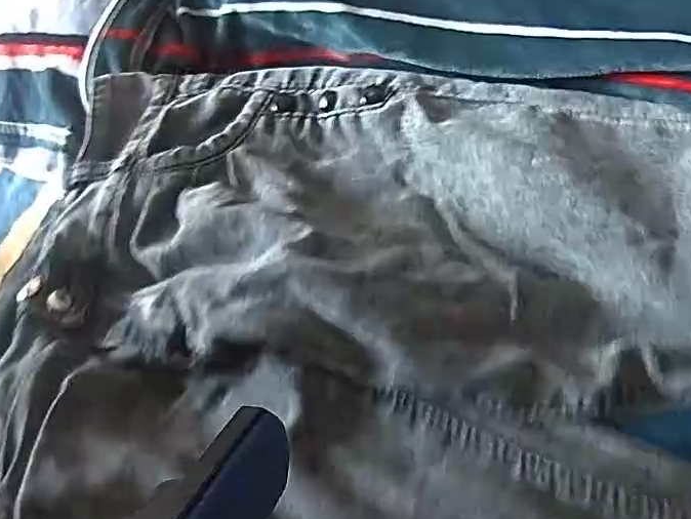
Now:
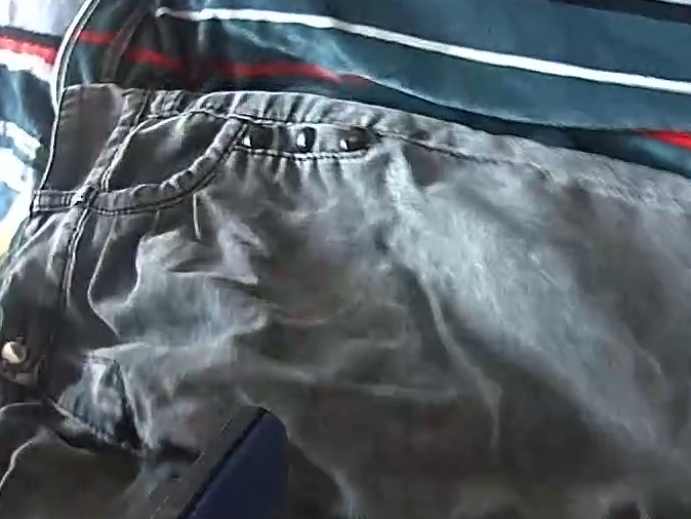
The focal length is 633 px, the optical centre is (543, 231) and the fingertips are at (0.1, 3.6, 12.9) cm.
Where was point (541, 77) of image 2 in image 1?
[526, 39]
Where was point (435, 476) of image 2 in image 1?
[464, 339]
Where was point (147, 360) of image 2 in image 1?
[199, 277]
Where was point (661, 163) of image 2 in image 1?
[632, 96]
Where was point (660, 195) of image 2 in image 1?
[633, 116]
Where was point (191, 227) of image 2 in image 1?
[227, 179]
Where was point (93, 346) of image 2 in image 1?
[136, 289]
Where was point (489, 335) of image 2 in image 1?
[498, 240]
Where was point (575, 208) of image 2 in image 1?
[563, 127]
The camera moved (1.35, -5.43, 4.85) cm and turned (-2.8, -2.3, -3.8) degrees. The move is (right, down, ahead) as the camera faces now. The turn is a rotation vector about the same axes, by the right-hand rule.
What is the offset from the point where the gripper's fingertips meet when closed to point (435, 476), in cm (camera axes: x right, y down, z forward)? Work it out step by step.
Match in image 1: (464, 339)
Lens distortion: too large to triangulate
Depth by eye: about 20.2 cm
Right of the camera: about -3.7 cm
Down from the camera: about 8.4 cm
From the fingertips = (right, down, depth) - fingertips = (-3.7, 8.4, 20.2) - (0.1, 3.6, 12.9) = (-3.8, 4.8, 7.3) cm
Between the fingers? no
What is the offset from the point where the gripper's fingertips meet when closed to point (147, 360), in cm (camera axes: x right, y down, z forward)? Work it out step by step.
Match in image 1: (199, 277)
Lens distortion: too large to triangulate
Depth by eye: about 21.5 cm
Right of the camera: about -16.0 cm
Down from the camera: about 5.2 cm
From the fingertips = (right, down, depth) - fingertips = (-16.0, 5.2, 21.5) - (0.1, 3.6, 12.9) = (-16.1, 1.6, 8.6) cm
Between the fingers? no
